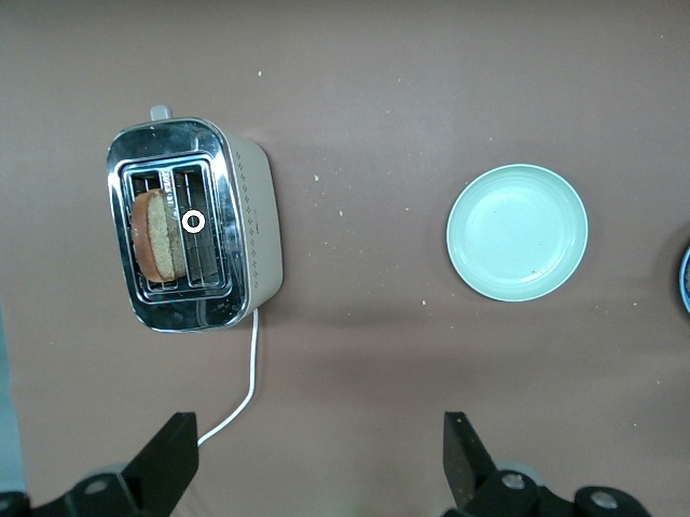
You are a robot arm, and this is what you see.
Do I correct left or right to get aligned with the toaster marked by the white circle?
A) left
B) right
A
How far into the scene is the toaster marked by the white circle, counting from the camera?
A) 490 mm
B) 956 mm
A
